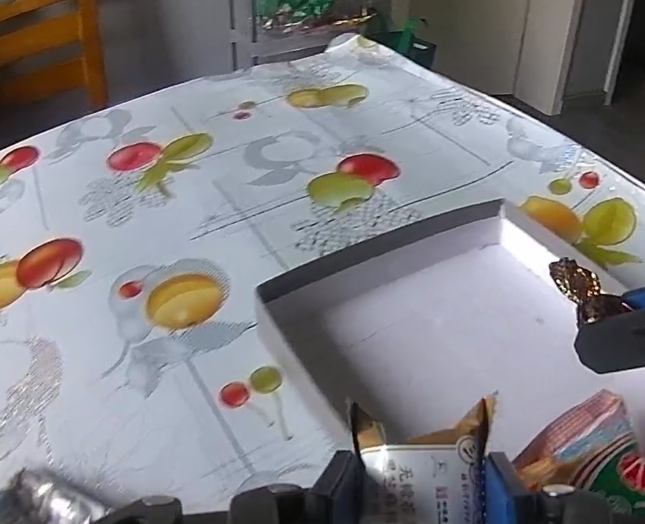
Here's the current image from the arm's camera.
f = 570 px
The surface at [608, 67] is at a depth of 94.9 in.
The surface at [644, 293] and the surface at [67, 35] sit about 54.0 in from each other.
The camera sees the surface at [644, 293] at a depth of 7.2 in.
